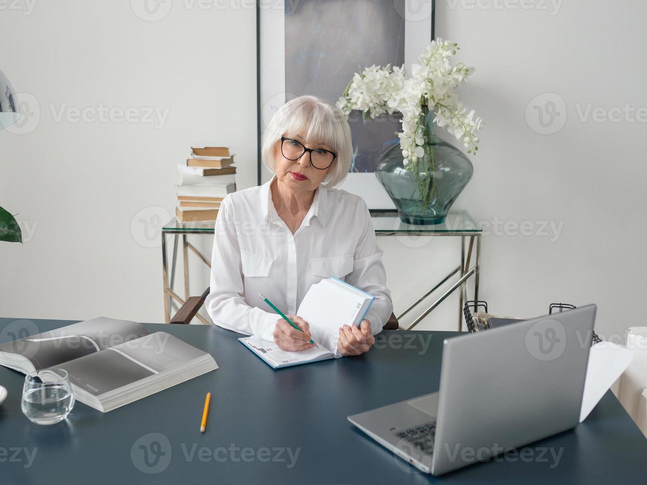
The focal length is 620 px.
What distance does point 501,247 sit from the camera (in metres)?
3.03

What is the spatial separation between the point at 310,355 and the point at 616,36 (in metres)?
2.29

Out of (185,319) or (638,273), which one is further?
(638,273)

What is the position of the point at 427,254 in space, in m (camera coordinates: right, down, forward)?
(0.52, 0.06, 3.07)

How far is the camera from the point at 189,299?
2149mm

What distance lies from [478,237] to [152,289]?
5.36 feet

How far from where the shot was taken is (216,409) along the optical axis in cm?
123

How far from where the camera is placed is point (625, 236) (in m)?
3.02

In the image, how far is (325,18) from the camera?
2.83 m

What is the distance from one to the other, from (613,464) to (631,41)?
2412 mm

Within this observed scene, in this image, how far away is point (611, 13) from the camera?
2.84 meters

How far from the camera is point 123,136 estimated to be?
118 inches

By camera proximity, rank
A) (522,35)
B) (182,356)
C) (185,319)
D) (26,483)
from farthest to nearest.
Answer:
(522,35) > (185,319) > (182,356) > (26,483)

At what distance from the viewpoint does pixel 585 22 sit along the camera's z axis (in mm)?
2845

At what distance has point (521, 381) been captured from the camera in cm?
105

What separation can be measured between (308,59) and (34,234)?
1631 mm

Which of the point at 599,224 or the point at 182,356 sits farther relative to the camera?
the point at 599,224

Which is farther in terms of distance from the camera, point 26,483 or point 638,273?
point 638,273

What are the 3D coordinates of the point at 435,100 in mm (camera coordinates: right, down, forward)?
(448, -569, 2480)

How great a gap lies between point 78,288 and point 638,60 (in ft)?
9.65

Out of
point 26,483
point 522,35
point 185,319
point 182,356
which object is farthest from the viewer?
point 522,35

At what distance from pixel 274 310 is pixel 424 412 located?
66 cm

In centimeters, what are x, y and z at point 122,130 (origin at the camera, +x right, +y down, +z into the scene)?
(-98, -55, 301)
